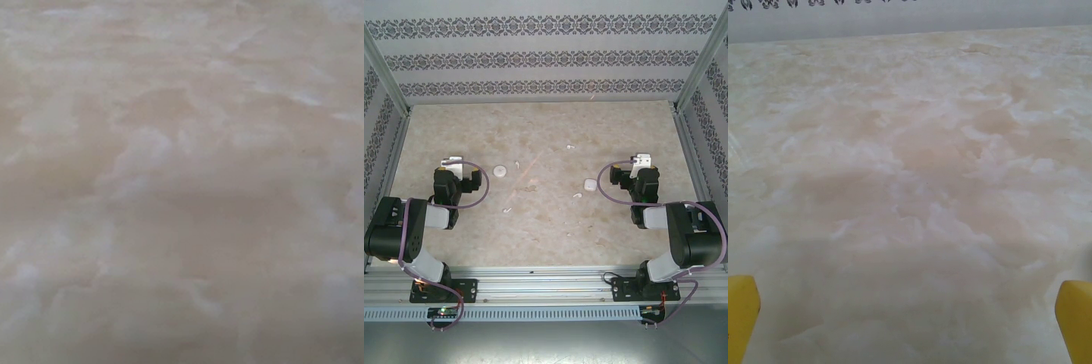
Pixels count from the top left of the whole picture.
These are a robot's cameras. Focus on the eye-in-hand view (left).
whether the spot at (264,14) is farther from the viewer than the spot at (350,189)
Yep.
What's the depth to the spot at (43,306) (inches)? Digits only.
7.6
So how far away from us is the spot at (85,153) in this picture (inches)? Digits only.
9.5
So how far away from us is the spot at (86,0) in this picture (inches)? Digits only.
12.9
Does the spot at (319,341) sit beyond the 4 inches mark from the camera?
Yep.
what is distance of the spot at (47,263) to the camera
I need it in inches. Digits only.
8.0
